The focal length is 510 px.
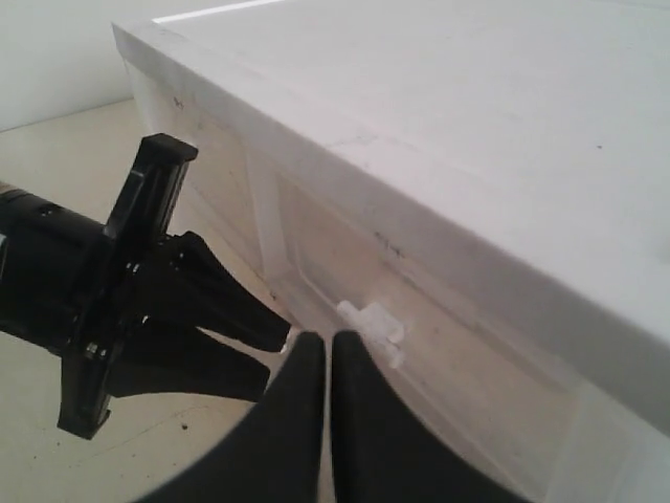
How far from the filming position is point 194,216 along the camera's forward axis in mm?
333

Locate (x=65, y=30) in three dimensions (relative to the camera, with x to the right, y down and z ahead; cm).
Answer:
(-37.3, -27.7, 72.4)

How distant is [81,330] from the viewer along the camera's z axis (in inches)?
7.33

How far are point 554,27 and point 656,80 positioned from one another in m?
0.09

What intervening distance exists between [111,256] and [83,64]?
2.245 ft

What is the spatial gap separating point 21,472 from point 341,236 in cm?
28.8

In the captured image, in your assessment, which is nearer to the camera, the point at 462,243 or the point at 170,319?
the point at 462,243

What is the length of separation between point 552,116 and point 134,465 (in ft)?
1.00

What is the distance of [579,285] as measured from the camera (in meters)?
0.09

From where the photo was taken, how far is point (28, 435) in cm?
33.7

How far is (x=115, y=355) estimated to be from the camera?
19.4cm

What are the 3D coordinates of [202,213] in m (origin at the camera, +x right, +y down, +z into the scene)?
(-0.080, -0.011, 0.314)

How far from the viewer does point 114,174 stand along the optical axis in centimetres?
61.9

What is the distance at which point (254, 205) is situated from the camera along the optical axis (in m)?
0.21

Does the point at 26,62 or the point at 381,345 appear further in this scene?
the point at 26,62

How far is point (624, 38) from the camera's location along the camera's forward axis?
0.782ft

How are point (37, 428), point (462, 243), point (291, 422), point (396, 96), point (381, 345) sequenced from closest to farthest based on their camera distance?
1. point (291, 422)
2. point (462, 243)
3. point (381, 345)
4. point (396, 96)
5. point (37, 428)

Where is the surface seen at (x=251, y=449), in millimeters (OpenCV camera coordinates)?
(-11, 30, 71)

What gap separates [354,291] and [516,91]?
0.308 feet

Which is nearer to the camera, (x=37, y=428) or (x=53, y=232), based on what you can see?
(x=53, y=232)

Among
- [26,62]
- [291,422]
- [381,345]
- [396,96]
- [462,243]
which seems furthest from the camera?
[26,62]

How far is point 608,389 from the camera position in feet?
0.28

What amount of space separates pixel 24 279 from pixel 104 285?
2.7cm
